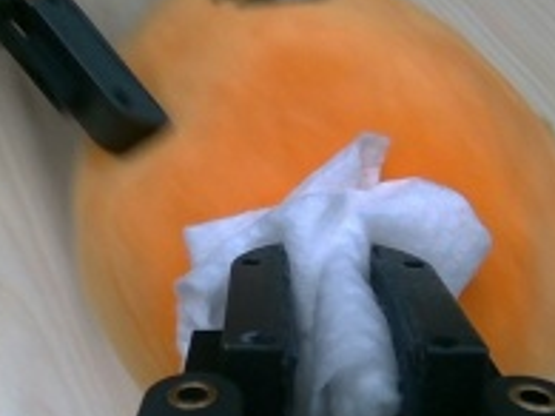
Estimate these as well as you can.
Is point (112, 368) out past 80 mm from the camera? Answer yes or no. Yes.
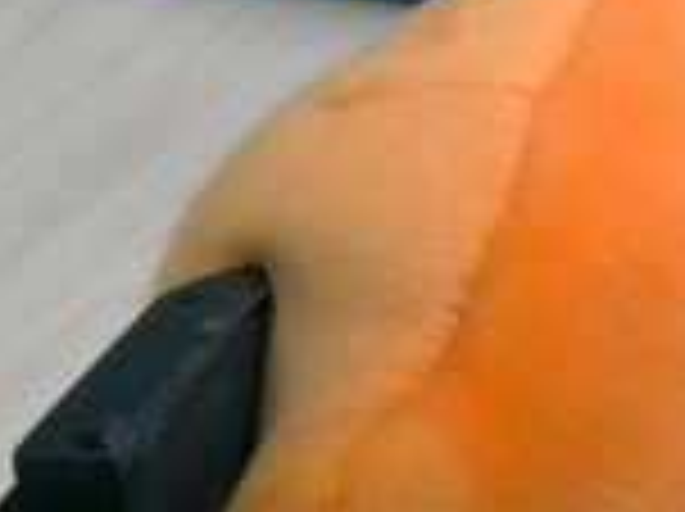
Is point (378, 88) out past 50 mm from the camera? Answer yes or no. Yes.
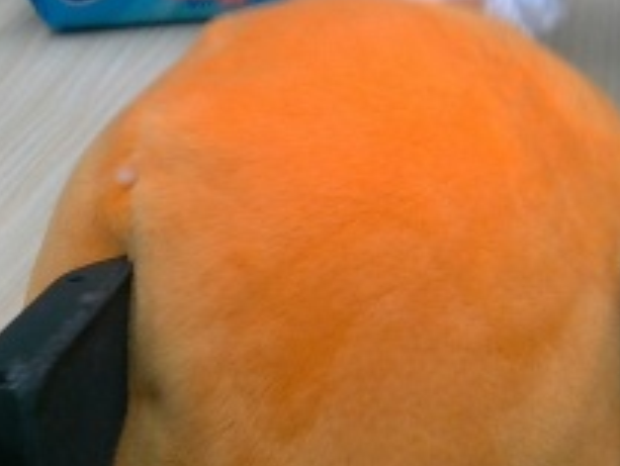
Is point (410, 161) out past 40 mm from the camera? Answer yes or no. Yes.
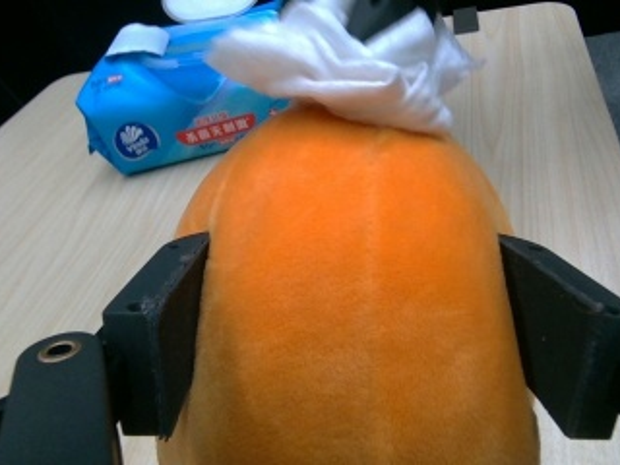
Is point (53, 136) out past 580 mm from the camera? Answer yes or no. No.
